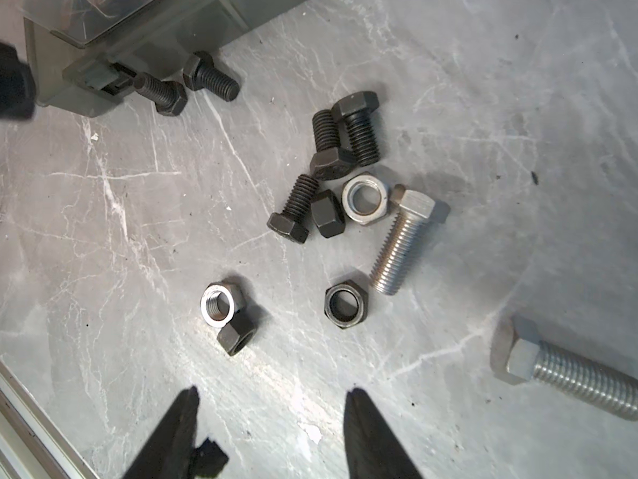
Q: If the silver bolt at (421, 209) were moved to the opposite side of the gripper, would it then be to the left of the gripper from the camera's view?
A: Yes.
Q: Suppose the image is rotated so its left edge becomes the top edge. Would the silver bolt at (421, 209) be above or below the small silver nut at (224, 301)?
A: Below.
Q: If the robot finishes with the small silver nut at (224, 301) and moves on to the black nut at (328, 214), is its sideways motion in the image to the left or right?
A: Right.
